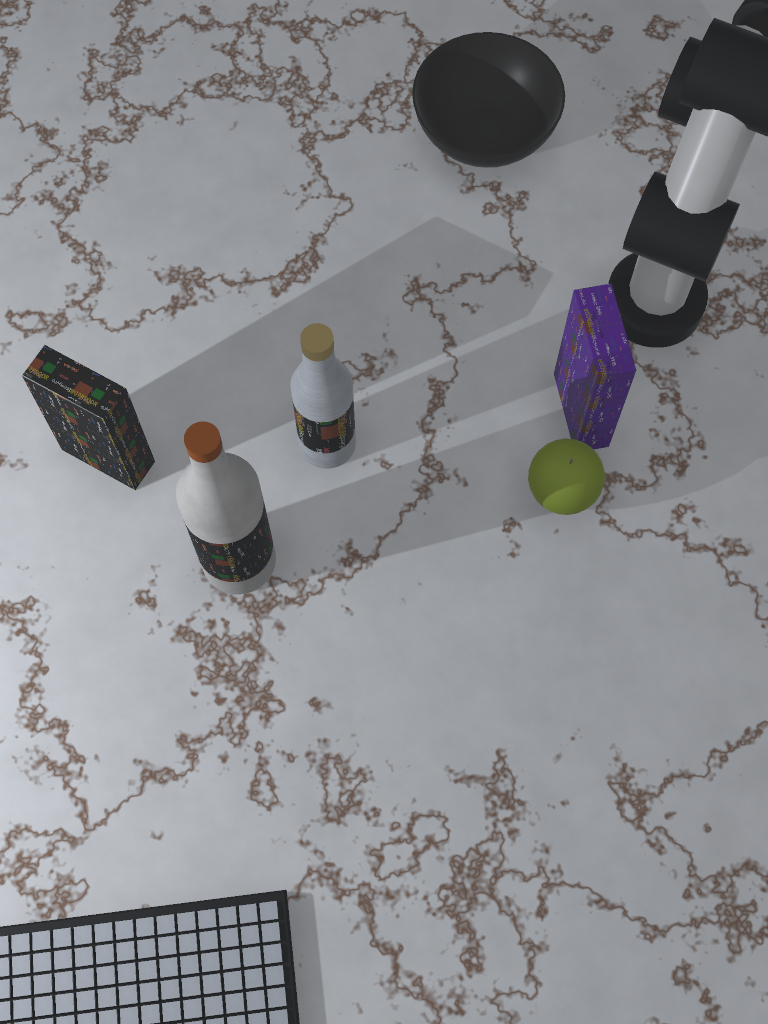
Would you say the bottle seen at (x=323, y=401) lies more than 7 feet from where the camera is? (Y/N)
N

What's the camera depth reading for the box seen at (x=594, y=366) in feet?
Around 4.3 feet

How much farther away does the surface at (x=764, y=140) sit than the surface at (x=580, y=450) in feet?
Around 0.7 feet

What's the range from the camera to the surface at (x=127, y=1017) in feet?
Around 4.1 feet

